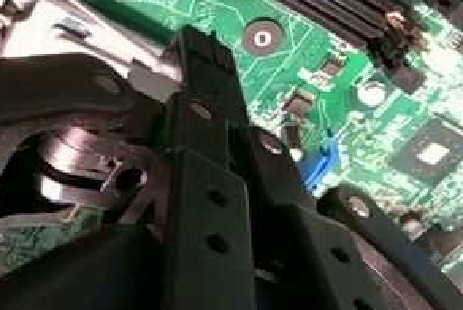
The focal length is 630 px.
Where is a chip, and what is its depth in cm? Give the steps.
Location: (440, 145)
Opposite edges: (409, 175), (460, 127)
Size in the image = √((460 - 409)² + (175 - 127)²) = 70 px
Physical size ≈ 2.2 cm
Distance = focal length · physical size / size in the image = 630 · 2.2 / 70 = 19.8 cm
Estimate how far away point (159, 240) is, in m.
0.09
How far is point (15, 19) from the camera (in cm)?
17.0
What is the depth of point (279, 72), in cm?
18.4
